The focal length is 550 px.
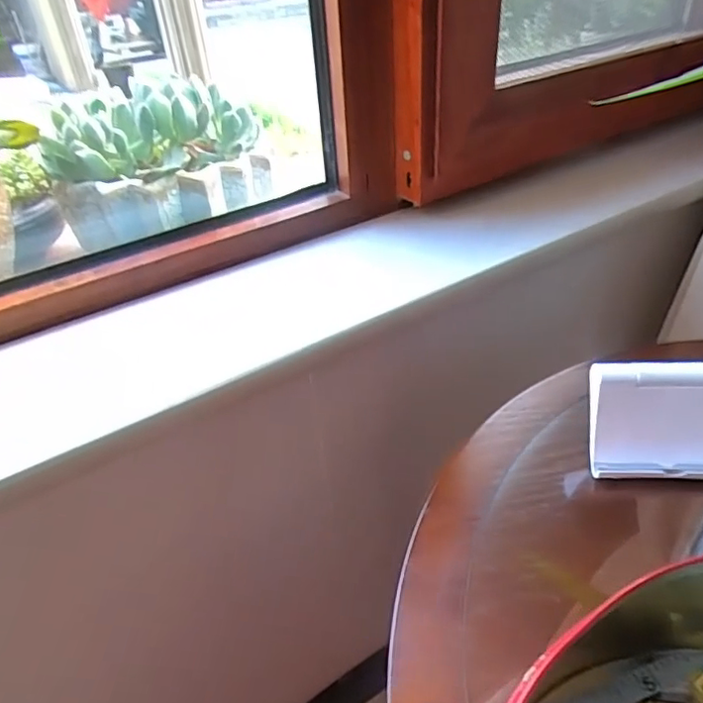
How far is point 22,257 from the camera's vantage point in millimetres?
576

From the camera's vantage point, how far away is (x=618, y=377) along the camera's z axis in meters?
0.358

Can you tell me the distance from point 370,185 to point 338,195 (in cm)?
3.5

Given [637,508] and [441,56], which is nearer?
[637,508]

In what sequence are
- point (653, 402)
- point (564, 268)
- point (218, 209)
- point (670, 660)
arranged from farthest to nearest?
point (564, 268) > point (218, 209) > point (653, 402) > point (670, 660)

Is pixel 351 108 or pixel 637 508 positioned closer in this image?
pixel 637 508

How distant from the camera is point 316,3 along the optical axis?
479mm

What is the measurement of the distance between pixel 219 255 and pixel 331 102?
0.595 feet

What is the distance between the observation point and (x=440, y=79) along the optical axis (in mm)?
487

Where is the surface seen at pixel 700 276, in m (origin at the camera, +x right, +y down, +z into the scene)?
(0.380, -0.081, 0.603)

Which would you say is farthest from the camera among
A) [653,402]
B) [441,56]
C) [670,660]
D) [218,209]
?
[218,209]

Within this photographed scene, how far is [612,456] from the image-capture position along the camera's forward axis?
36.5cm

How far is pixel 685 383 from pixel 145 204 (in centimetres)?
46.2

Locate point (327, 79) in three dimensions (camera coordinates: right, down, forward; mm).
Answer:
(-22, -252, 513)

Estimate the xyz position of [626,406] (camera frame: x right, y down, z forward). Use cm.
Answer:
(17.9, 3.6, 36.1)

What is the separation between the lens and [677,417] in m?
0.359

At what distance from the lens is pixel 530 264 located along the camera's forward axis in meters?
0.534

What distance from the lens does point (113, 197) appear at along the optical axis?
19.95 inches

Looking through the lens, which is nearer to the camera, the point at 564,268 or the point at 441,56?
the point at 441,56

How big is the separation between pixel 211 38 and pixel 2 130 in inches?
90.92

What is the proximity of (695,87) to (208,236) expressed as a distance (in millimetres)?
582

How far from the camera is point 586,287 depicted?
26.83 inches

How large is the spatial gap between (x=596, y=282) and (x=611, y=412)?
364 millimetres
